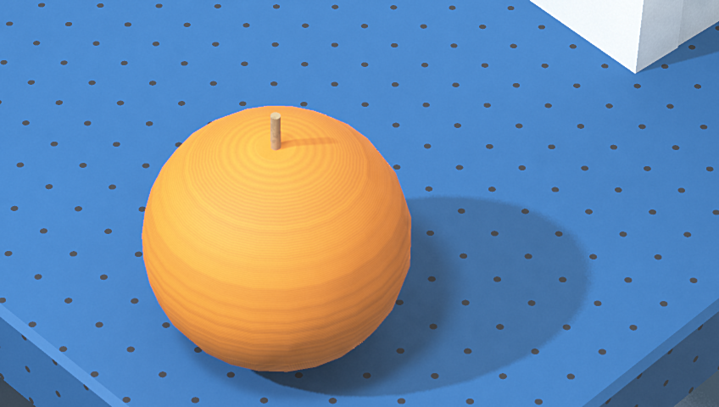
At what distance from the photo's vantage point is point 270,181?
625 mm

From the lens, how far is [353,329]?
637 millimetres

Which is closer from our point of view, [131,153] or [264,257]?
[264,257]

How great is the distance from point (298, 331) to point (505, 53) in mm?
156

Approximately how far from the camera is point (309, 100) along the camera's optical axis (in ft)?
2.42

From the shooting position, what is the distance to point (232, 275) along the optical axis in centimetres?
62.3

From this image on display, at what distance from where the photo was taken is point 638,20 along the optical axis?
0.74m

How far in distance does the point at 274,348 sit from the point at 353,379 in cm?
3.6

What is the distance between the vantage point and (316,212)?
2.045 ft

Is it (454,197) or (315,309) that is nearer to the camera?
(315,309)

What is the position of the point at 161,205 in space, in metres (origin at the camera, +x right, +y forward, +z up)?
(-0.048, 0.637, -0.001)

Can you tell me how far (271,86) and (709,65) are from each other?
127mm

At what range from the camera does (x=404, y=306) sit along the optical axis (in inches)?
26.79

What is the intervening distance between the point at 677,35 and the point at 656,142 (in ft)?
0.14

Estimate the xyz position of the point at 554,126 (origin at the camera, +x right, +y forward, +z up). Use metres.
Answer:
(0.055, 0.732, 0.022)

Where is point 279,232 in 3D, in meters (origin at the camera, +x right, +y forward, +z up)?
(-0.019, 0.621, -0.007)

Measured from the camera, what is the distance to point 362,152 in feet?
2.10

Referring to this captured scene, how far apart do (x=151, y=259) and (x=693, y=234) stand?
0.15 meters

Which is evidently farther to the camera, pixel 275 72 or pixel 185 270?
pixel 275 72

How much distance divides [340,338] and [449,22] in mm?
157

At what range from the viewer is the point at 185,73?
29.40 inches
